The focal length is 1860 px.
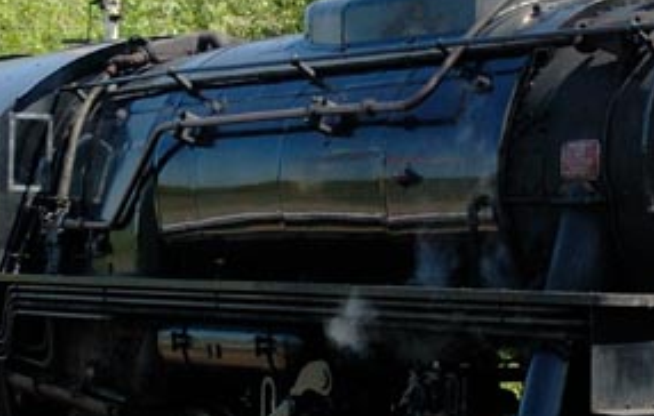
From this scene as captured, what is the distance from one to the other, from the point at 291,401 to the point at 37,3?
1424cm

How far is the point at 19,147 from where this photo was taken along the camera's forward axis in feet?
40.3

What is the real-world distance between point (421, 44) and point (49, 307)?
3.38m

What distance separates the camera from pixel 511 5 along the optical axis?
9.22 meters

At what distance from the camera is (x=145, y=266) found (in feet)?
36.2

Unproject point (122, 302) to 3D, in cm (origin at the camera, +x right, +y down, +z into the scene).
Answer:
(-117, 54, 1070)

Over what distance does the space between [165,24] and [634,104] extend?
13935 mm

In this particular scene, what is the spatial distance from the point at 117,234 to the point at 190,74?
3.53 ft

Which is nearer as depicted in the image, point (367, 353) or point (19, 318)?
point (367, 353)

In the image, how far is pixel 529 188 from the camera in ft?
27.5

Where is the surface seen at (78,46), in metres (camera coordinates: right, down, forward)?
(-1.78, -1.16, 13.48)

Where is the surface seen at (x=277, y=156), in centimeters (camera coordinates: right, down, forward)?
(-26, -27, 983)

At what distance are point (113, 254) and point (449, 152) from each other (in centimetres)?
328

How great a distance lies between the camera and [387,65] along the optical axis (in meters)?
9.39

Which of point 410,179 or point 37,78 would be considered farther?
point 37,78

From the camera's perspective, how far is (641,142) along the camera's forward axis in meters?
7.80

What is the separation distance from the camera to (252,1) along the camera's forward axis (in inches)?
841

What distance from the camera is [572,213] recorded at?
26.7 feet

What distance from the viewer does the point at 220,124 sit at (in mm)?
10294

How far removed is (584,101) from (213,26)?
531 inches

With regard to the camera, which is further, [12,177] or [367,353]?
[12,177]
